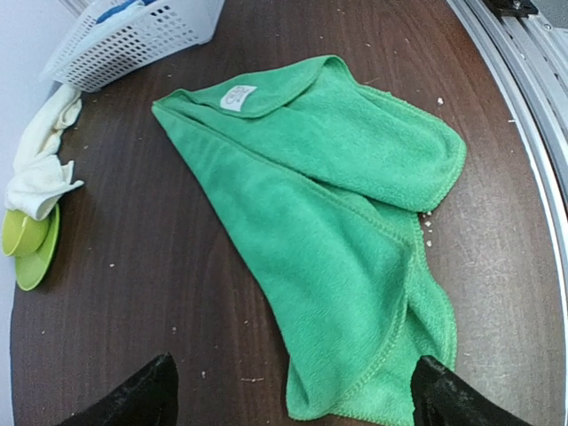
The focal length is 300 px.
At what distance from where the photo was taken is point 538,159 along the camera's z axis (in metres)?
0.187

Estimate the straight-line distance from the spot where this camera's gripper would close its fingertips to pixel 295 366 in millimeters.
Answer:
94

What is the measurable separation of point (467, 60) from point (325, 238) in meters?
0.234

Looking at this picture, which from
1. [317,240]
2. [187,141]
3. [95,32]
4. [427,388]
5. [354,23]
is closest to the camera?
[427,388]

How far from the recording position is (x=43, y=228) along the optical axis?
0.318 metres

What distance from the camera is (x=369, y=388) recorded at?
168mm

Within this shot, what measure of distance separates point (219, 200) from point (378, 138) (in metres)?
0.140

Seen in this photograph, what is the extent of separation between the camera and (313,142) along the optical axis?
0.229m

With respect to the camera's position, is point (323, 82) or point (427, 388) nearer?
point (427, 388)

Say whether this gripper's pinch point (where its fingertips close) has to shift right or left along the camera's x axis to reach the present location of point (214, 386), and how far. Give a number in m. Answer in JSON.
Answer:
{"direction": "left", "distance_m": 0.064}

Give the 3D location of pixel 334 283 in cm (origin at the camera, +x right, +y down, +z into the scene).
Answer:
(2.7, 3.9, 18.9)

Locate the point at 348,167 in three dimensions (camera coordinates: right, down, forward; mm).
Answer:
(41, -40, 212)

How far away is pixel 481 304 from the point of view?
0.568 feet

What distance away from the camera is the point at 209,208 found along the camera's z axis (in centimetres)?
26.4

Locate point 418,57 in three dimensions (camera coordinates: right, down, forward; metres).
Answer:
(0.127, -0.166, 0.251)

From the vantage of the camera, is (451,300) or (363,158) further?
(363,158)

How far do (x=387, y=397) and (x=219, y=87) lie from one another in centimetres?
32.2

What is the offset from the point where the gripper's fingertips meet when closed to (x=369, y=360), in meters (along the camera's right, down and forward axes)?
(0.047, 0.034, 0.076)

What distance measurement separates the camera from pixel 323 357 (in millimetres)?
175

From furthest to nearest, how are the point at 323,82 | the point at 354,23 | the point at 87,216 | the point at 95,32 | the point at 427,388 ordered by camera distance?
the point at 95,32 → the point at 87,216 → the point at 354,23 → the point at 323,82 → the point at 427,388

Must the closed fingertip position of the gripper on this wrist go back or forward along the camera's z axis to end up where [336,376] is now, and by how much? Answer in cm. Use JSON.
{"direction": "forward", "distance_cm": 7.7}

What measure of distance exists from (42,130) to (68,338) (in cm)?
35.8

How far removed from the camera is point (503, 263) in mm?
176

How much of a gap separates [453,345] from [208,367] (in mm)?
183

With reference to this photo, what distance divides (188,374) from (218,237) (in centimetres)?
12.2

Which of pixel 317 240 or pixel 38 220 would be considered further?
pixel 38 220

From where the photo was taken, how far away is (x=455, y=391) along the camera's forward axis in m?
0.065
